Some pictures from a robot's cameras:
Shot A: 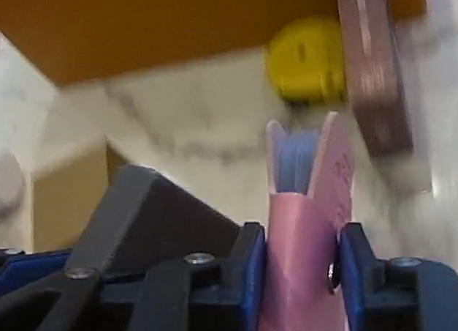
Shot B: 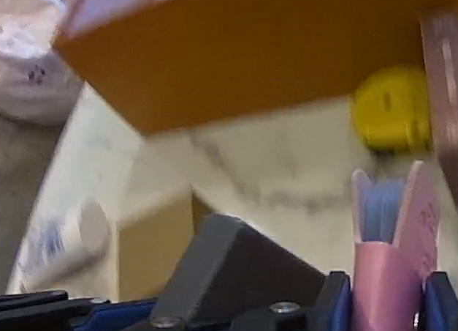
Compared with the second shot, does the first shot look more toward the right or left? Right
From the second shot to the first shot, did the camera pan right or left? Right
